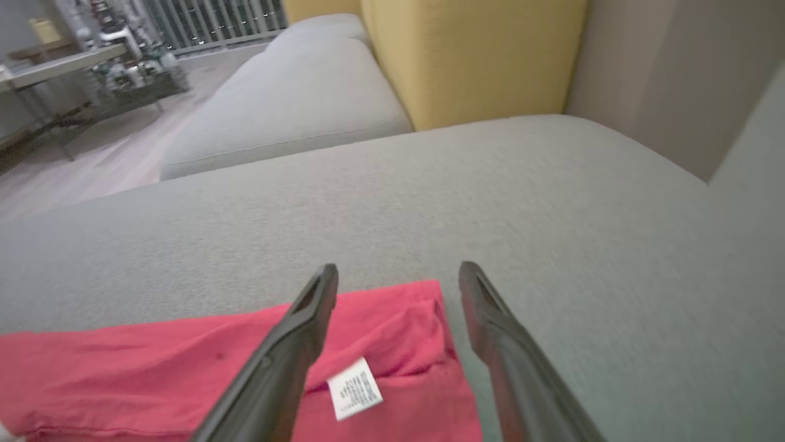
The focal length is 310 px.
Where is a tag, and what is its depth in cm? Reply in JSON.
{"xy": [352, 385], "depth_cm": 17.5}
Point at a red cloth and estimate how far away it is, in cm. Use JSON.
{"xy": [126, 381], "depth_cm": 19.9}
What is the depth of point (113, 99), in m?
2.33
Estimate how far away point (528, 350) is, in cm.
7.3
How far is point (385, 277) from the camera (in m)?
0.25
